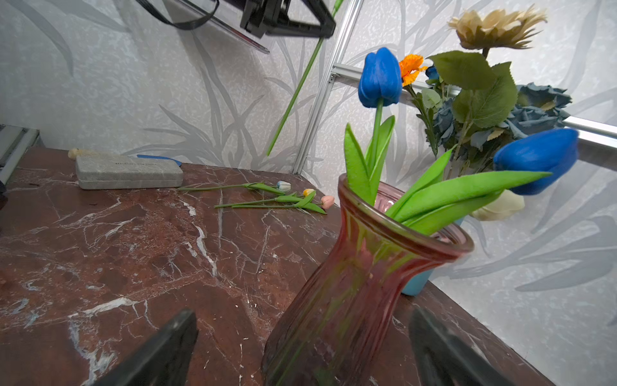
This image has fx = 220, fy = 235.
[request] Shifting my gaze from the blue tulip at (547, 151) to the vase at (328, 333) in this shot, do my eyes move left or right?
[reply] left
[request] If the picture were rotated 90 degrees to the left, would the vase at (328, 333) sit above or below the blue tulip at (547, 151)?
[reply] below
